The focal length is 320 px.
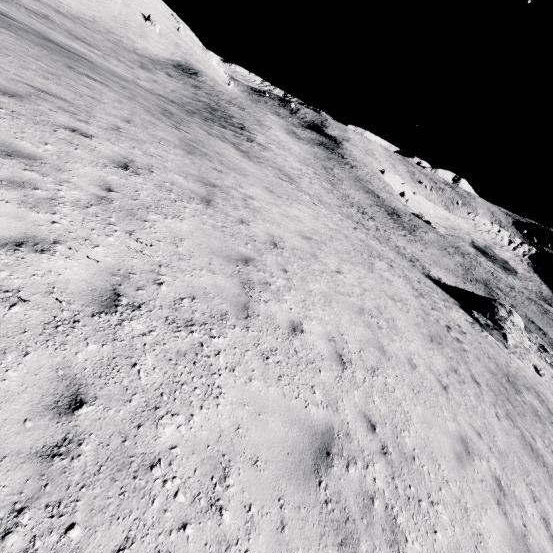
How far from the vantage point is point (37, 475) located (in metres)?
2.10

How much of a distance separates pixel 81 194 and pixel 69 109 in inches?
154

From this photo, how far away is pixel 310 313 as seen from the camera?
6933 mm

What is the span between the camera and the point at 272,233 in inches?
389

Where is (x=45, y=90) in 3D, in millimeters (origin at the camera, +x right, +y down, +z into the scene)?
(-5338, -4287, 7436)

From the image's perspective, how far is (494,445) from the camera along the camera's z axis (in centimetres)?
740

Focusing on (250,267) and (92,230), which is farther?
(250,267)

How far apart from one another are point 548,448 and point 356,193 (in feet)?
216

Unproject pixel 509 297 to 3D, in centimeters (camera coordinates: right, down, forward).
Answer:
(3737, 343, 5181)

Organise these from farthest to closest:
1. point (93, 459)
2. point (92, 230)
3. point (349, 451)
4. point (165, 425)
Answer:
point (92, 230) > point (349, 451) > point (165, 425) > point (93, 459)

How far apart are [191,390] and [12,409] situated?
5.03ft

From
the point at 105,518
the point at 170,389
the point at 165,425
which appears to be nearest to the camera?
the point at 105,518

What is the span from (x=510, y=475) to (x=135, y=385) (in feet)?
25.8

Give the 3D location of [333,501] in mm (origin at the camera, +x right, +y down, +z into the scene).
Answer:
(618, 2444, 3414)

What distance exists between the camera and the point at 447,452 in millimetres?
5794

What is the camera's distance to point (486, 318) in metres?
27.3

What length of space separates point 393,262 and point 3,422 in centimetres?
2494

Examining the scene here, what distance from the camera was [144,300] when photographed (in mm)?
4059

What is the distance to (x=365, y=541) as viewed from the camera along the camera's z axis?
10.7 feet

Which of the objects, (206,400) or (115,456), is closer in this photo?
(115,456)

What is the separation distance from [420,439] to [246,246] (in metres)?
5.26

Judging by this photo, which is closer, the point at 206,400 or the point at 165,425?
the point at 165,425

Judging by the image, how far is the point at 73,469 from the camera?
2242 millimetres
